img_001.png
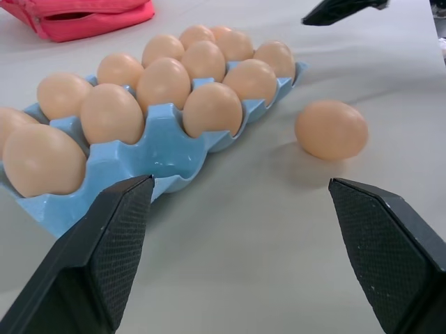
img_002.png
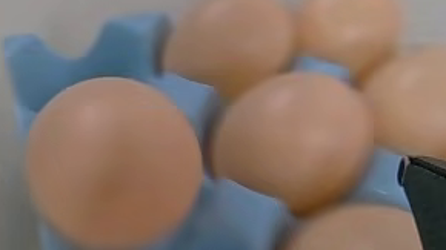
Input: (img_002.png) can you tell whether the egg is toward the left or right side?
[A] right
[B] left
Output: [B]
